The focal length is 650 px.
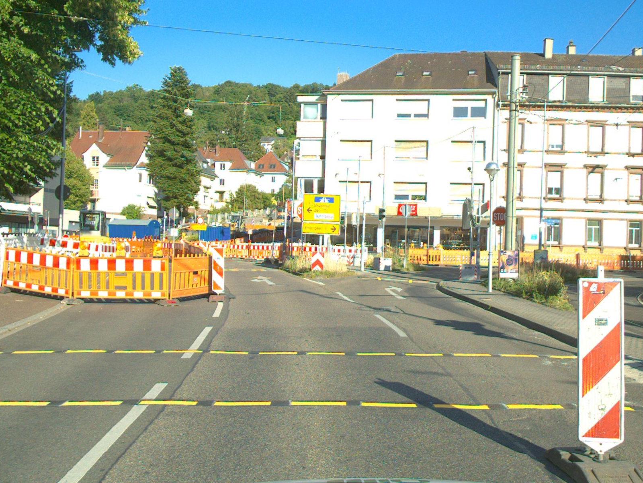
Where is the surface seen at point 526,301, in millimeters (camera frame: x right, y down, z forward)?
(5198, 1438, 16286)

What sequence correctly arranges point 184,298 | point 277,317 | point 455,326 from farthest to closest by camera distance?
1. point 184,298
2. point 277,317
3. point 455,326

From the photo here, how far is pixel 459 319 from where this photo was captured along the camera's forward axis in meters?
12.8

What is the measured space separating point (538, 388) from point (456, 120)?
141ft

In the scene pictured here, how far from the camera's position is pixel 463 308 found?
15.4 meters

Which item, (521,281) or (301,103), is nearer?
(521,281)

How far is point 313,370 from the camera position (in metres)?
7.73

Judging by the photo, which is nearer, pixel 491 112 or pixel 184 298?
pixel 184 298

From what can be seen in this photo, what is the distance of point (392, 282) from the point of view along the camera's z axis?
24.1 m

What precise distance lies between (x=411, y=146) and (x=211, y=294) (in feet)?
112

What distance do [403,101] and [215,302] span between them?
3595 centimetres

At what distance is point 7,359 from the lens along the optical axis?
8.35 metres

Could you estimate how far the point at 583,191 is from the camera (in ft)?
154

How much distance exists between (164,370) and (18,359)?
86.4 inches

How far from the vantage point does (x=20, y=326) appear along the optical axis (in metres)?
11.5

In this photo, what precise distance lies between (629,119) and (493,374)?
4562cm

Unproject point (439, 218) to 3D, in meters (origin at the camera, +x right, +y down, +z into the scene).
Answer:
(8.50, -1.59, 46.71)

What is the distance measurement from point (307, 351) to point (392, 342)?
1617 millimetres

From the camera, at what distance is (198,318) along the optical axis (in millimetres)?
12478

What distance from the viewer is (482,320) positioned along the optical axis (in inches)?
497

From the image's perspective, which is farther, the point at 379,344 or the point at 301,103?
the point at 301,103

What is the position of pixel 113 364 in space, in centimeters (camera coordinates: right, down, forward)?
(-253, 143, 799)

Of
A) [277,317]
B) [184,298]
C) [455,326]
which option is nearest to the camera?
[455,326]
